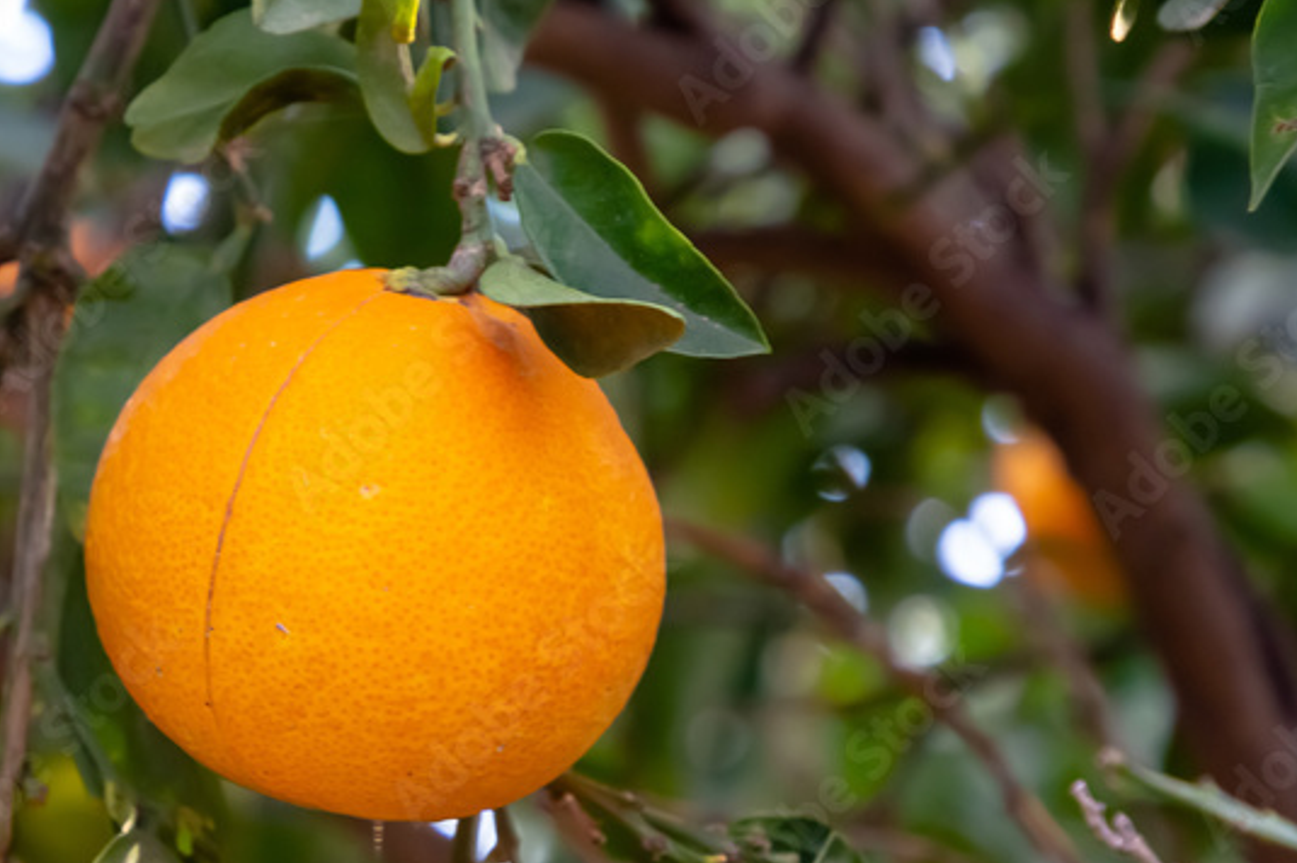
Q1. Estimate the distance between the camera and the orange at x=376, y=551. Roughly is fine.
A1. 39 centimeters

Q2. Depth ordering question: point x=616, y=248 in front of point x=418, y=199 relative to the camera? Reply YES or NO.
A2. YES

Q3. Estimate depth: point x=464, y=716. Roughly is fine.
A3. 40 centimeters

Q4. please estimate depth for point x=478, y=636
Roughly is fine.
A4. 40 centimeters

